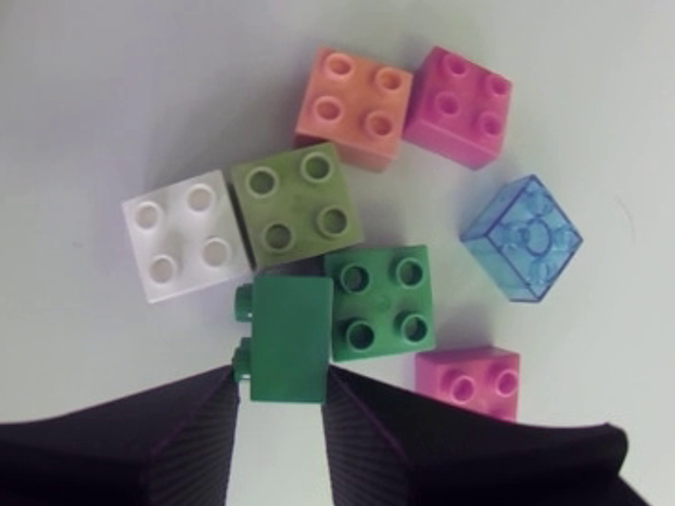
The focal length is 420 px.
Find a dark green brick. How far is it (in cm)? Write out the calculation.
Location: (288, 330)
Opposite edges: (282, 401), (290, 275)
Span in the image = √((290 - 282)² + (401 - 275)²) = 126 px
Real span ≈ 3.1 cm
Distance from the camera = focal length × real span / span in the image = 420 × 3.1 / 126 = 10.3 cm
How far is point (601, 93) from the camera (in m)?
0.144
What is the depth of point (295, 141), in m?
0.127
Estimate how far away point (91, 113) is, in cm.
13.7
